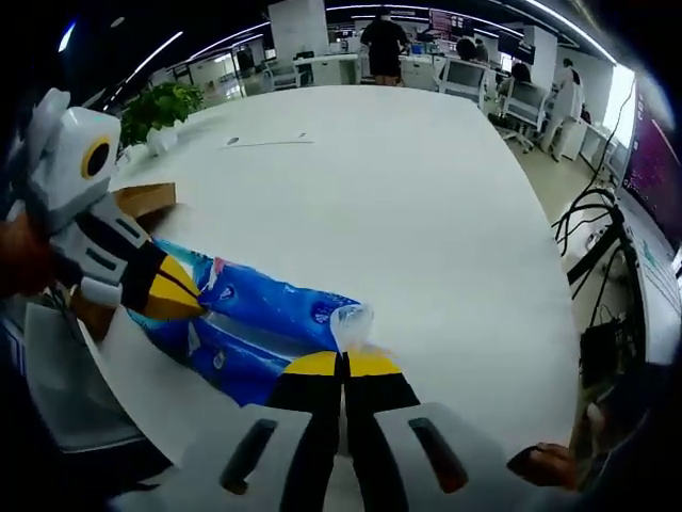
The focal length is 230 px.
What's the distance from my viewpoint to pixel (364, 239)? (in millimetres)

It's 254 mm away.

Tell me the distance from the camera to pixel (290, 81). (in millimetres)

It's roughly 2535 mm from the lens.

How much farther from the viewer is pixel (348, 165) than pixel (240, 304)? (in millimetres)

Depth difference is 216 mm.

Can you tell how much farther the camera is from pixel (453, 309) than from pixel (357, 361)? (in millimetres)

Roughly 97 mm farther from the camera.

Tell me the distance from the viewpoint to pixel (411, 325). (in millimetres)

Looks like 189 mm.

What's the as-the-crow-flies distance from pixel (453, 309) to pixel (411, 325)? (in millimetres)

Roughly 45 mm.

